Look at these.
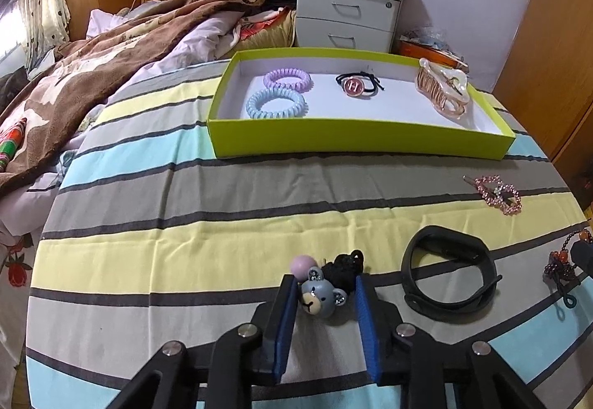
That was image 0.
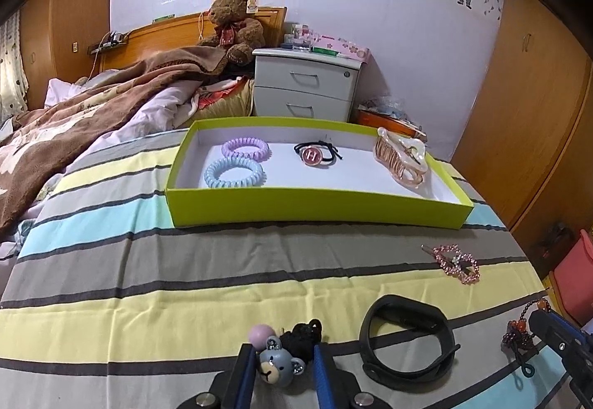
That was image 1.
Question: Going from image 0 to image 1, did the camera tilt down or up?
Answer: Up

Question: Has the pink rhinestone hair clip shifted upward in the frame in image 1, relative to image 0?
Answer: No

